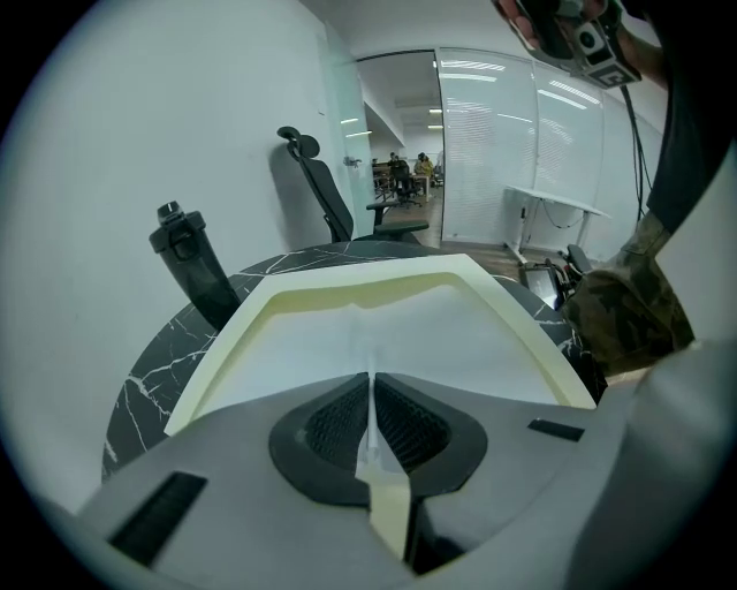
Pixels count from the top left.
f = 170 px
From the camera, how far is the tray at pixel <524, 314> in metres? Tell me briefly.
Estimated at 0.139 m.
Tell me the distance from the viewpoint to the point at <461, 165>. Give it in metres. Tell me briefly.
1.609 m, roughly.
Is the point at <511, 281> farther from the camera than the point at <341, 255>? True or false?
false
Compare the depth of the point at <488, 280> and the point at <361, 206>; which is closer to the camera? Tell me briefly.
Closer: the point at <488, 280>
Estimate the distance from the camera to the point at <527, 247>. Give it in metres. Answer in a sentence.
The point at <527, 247> sits about 1.611 m away.
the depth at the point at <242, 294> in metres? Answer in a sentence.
It's about 0.338 m away.
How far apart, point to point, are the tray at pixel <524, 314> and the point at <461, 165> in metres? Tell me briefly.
Approximately 2.296 m.
